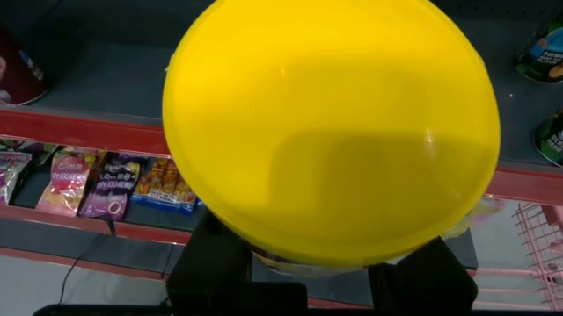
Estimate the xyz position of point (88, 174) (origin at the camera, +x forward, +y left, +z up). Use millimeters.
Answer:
(766, 498, -41)

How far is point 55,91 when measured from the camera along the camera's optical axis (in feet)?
1.272

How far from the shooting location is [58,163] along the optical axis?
779mm

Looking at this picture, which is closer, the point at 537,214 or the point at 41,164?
the point at 537,214

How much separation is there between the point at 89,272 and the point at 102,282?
0.068 meters

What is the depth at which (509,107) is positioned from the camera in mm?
375

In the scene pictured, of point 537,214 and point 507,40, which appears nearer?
point 507,40

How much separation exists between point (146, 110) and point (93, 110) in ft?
0.218

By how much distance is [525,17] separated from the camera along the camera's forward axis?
0.477 m

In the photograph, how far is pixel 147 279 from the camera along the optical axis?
1.097 meters

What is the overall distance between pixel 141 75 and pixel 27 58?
121mm

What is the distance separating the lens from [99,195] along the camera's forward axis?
749 mm

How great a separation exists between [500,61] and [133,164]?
0.818m

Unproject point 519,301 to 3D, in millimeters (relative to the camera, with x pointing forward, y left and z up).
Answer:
(1085, -878, -524)

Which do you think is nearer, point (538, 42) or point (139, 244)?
point (538, 42)

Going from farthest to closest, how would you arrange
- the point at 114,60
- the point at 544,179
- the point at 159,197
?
the point at 159,197, the point at 114,60, the point at 544,179

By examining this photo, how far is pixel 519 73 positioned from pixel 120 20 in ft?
1.997

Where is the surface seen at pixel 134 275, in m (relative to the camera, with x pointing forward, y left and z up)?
(1.073, 0.531, -0.426)

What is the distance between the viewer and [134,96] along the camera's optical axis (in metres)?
0.380

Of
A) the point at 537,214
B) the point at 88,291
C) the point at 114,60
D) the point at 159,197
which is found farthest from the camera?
the point at 88,291

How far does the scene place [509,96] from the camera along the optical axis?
1.270 ft

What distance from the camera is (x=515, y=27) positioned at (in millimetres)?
470

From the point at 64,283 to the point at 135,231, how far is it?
24.87 inches
